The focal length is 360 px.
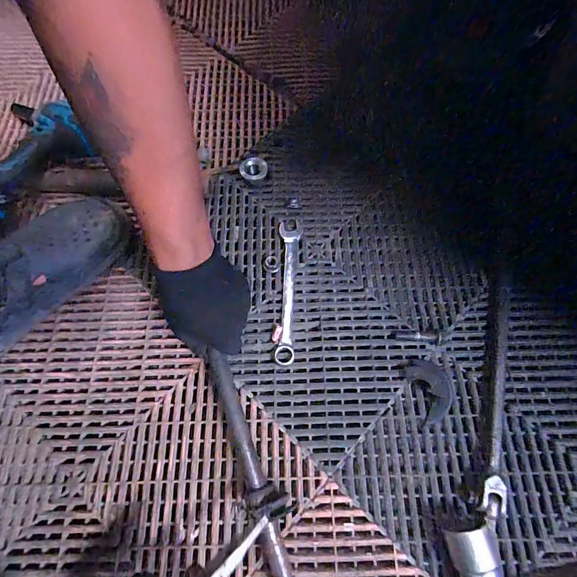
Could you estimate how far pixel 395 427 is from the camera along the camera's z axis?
422 mm

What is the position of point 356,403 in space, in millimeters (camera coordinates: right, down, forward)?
(82, 138, 432)

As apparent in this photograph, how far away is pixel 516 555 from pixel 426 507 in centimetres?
9.5

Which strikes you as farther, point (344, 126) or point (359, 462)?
point (344, 126)

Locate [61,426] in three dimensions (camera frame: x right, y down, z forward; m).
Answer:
(-0.268, 0.164, 0.424)

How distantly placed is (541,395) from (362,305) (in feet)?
0.774

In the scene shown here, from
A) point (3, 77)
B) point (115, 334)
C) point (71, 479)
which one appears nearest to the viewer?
point (71, 479)

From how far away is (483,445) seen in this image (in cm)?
41.0

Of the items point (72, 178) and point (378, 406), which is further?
point (72, 178)

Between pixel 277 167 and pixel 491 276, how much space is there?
350 mm

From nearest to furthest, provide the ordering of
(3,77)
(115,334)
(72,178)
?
1. (115,334)
2. (72,178)
3. (3,77)

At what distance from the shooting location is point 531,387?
0.437 meters

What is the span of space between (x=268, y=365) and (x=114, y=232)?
0.263 m

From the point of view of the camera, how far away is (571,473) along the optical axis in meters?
0.398

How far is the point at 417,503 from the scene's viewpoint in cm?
39.2

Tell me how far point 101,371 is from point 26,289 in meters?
0.128

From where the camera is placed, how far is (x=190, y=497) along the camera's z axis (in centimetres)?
39.5

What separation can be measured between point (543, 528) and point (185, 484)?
15.14 inches

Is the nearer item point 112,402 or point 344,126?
point 112,402

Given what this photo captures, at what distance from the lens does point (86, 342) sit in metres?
0.464

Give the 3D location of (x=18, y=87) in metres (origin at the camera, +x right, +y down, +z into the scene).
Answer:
(-0.489, -0.364, 0.651)

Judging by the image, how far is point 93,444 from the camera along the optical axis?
0.415 metres

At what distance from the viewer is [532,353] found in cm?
45.3
